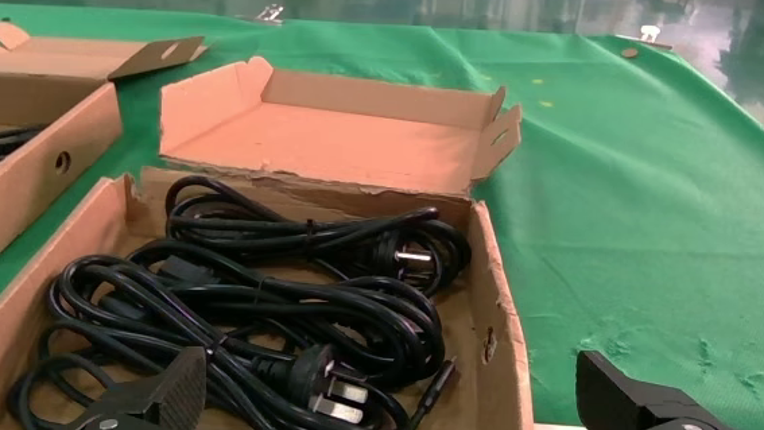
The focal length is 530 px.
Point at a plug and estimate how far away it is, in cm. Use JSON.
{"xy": [307, 380], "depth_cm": 23.3}
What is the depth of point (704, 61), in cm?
235.9
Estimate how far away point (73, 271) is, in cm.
27.9
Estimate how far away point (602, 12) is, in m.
2.847
